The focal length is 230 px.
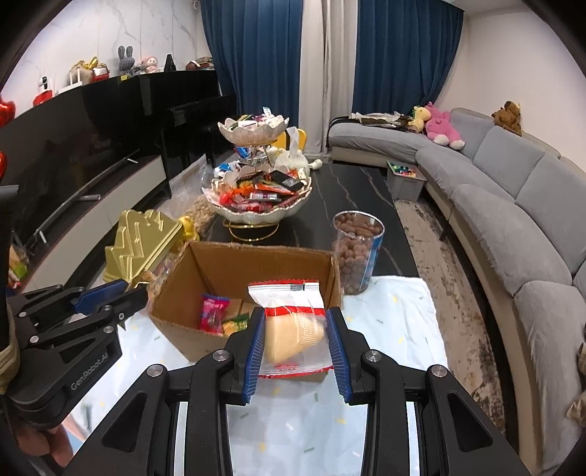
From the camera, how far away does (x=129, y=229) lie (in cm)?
34.5

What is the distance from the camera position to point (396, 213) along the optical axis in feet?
2.275

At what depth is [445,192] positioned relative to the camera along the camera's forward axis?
1093 mm

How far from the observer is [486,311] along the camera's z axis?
2.634ft

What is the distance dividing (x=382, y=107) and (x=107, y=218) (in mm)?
2724

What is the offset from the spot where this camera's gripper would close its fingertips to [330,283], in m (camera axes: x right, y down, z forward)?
(0.048, 0.009, 0.190)

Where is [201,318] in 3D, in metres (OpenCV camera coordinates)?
(-0.167, 0.117, 0.364)

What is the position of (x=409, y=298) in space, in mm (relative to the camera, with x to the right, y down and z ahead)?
(234, 97, 421)

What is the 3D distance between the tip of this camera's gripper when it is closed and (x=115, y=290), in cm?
15.3

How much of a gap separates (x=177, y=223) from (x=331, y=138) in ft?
5.290

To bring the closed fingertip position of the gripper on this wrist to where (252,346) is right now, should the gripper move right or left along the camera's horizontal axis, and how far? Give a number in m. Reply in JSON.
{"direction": "left", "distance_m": 0.019}

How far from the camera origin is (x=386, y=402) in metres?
0.054

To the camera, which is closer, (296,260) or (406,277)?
(296,260)

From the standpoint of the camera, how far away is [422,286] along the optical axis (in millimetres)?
456

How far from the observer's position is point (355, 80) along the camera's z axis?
1.868 m

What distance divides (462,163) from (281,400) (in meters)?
1.837

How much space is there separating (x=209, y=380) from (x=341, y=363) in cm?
5.0

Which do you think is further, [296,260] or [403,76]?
[403,76]

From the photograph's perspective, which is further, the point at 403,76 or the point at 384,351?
the point at 403,76

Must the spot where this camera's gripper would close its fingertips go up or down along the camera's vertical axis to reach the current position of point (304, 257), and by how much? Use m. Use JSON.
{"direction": "up", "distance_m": 0.029}

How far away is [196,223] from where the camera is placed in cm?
60.0

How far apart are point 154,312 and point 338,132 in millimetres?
1871

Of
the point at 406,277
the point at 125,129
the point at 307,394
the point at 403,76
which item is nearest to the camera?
the point at 307,394

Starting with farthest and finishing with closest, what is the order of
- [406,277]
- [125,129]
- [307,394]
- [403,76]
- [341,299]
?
[403,76]
[125,129]
[406,277]
[307,394]
[341,299]

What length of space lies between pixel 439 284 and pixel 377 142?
1.220 meters

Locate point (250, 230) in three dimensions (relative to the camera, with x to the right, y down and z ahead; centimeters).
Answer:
(-12.6, -5.9, 60.5)

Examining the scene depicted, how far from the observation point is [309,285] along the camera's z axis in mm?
138
